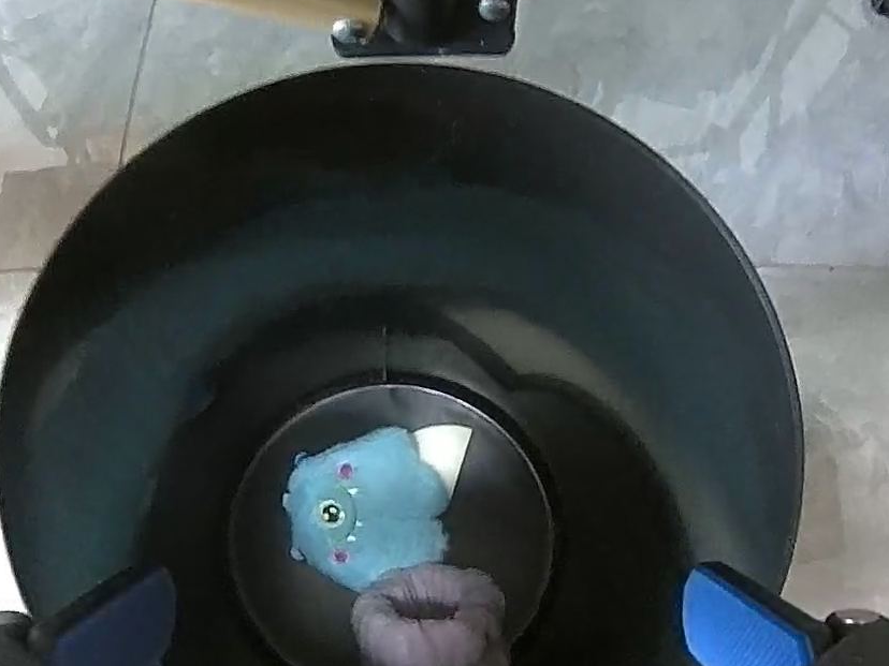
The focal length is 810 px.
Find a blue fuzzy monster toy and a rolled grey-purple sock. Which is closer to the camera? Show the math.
Blue fuzzy monster toy: at (366, 509), depth ~ 41.8 cm
Rolled grey-purple sock: at (433, 644), depth ~ 36.1 cm
Comparison: 36.1 < 41.8
Answer: rolled grey-purple sock
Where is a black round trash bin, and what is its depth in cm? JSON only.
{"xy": [242, 257], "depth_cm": 27.8}
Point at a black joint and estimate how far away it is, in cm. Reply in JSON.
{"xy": [423, 0], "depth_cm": 18.8}
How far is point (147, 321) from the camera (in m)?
0.256
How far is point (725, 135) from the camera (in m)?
0.567
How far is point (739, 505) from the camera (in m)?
0.230
